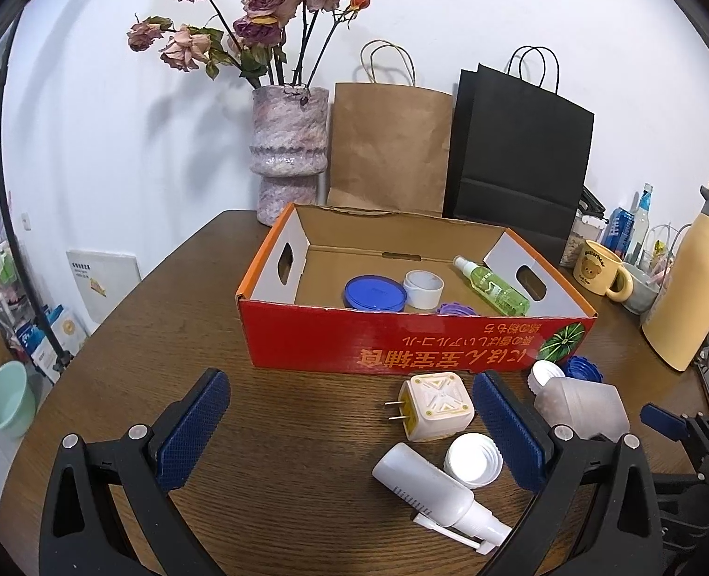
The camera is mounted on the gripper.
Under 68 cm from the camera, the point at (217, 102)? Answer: yes
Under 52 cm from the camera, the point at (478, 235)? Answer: yes
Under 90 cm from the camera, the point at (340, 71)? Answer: yes
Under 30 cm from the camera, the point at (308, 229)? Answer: no
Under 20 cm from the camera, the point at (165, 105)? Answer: no
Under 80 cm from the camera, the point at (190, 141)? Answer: yes
